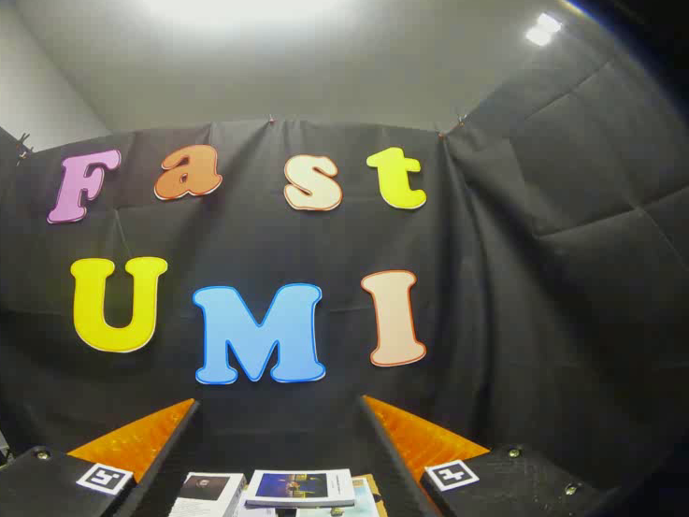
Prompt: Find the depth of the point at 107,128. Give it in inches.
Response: 91.5 in.

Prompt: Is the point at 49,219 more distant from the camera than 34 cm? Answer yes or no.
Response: Yes.

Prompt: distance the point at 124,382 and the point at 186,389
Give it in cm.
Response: 19.4 cm.

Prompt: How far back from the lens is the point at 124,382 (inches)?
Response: 24.7 in.

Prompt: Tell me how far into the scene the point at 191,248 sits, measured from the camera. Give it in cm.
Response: 82.6 cm.

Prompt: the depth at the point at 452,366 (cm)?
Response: 85.0 cm.

